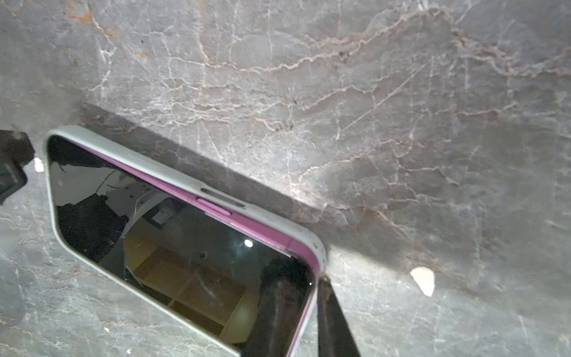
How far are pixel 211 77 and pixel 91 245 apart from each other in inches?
4.54

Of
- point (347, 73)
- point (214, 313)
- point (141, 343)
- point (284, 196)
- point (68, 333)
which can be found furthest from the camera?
point (68, 333)

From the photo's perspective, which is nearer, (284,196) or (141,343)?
(284,196)

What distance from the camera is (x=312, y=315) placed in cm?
13.4

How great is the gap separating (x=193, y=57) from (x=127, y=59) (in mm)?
37

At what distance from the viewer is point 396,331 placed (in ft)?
0.402

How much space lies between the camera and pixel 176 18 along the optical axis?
112 mm

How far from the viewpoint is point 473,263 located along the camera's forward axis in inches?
4.03

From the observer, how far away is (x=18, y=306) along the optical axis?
223mm

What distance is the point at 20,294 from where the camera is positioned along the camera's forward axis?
0.218m

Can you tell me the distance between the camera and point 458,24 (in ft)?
0.262

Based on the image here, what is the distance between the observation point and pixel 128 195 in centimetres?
13.6

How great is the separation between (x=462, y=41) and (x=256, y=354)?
10.6 centimetres

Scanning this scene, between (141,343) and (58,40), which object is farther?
(141,343)

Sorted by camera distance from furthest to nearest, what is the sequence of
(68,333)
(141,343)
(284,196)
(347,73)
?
(68,333), (141,343), (284,196), (347,73)

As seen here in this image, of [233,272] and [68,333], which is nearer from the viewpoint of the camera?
[233,272]

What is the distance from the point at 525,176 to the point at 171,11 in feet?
0.496

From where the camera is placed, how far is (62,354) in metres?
0.221

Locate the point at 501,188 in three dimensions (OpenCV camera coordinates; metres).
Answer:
(0.077, 0.003, 0.091)

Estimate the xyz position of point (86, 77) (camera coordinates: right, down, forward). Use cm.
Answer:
(-10.2, -5.0, 13.8)

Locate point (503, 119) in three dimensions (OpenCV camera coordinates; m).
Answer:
(0.074, -0.019, 0.084)

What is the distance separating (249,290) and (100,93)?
12.0cm
